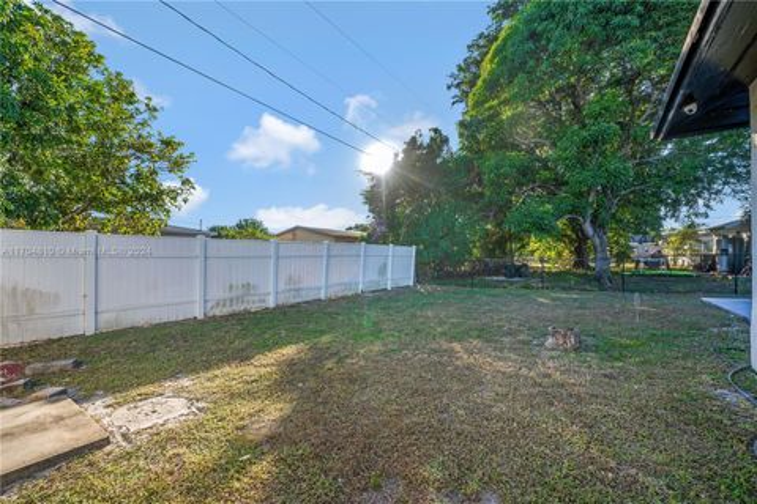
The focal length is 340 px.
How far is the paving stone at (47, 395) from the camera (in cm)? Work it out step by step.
Opposite edges: (26, 398), (67, 389)
Physical span ≈ 36.5 cm
Span in the image = √((67 − 26)² + (398 − 389)²) = 42 px
Distance = focal length × physical span / span in the image = 340 × 36.5 / 42 = 295.5 cm
